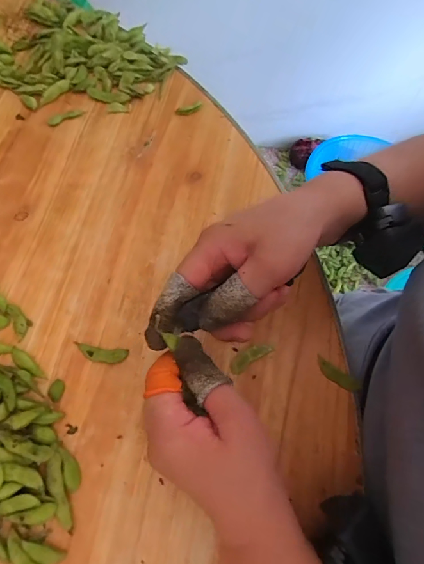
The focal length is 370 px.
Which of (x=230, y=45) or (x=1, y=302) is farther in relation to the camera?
(x=230, y=45)

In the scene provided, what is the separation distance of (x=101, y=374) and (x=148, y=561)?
0.137 metres

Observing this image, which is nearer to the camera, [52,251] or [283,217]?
[283,217]

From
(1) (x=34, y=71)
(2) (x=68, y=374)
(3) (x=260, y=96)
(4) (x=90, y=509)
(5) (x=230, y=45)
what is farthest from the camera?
(3) (x=260, y=96)

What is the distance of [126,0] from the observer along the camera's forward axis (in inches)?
44.27

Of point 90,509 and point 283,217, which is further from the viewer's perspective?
point 90,509

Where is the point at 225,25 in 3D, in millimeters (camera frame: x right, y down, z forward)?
(40, -775, 1119)

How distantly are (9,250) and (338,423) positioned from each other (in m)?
0.331

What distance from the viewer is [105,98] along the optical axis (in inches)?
16.82

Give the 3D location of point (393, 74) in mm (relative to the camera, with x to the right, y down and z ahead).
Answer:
(578, -661, 1177)

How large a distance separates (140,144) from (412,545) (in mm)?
405

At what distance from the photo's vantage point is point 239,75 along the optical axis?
1268 mm

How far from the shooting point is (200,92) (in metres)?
0.445

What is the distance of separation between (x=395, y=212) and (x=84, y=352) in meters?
0.269

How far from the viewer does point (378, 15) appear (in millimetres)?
1038

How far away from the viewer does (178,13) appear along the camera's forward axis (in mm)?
1130

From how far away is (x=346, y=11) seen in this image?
1.041 m

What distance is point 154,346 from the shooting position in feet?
0.807

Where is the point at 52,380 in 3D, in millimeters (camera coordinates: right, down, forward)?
(-129, 80, 300)

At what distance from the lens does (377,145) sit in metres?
1.308

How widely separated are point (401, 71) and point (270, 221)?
4.104ft

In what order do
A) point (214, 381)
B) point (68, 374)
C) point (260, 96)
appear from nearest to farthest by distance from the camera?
point (214, 381) < point (68, 374) < point (260, 96)

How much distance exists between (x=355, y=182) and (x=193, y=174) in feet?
0.585
